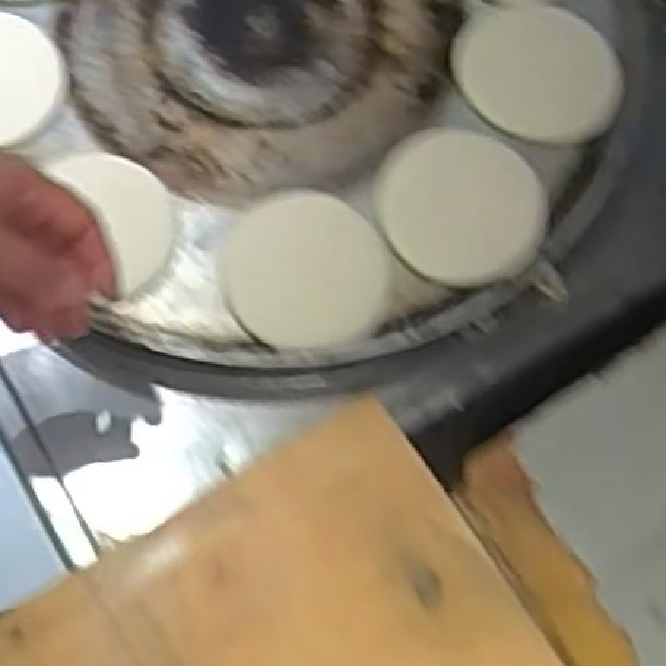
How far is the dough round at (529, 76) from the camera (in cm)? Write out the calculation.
Opposite edges: (453, 76), (624, 76)
Physical span ≈ 11.8 cm
Span in the image = 624 - 453 = 171 px
Focal length ≈ 1050 px
Distance = focal length · physical span / span in the image = 1050 · 11.8 / 171 = 72.5 cm
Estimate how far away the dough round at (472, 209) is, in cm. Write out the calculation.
Opposite edges: (374, 209), (549, 209)
Physical span ≈ 11.5 cm
Span in the image = 549 - 374 = 175 px
Distance = focal length · physical span / span in the image = 1050 · 11.5 / 175 = 69.0 cm
